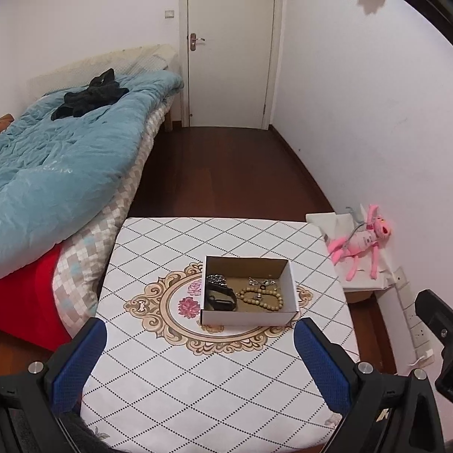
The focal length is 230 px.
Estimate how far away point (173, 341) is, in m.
0.411
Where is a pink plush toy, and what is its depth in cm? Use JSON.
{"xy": [359, 242], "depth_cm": 81.5}
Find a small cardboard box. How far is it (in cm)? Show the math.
Pixel: (237, 270)
Endpoints: (248, 326), (250, 258)
Size in the image = √((250 - 248)² + (326 - 258)²) = 68 px
Physical size ≈ 13.6 cm
Depth = focal length × physical size / size in the image = 230 × 13.6 / 68 = 46.0 cm
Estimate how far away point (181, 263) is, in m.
0.524
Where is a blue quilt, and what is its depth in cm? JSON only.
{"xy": [45, 177], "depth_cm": 47.4}
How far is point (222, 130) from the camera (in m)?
2.093
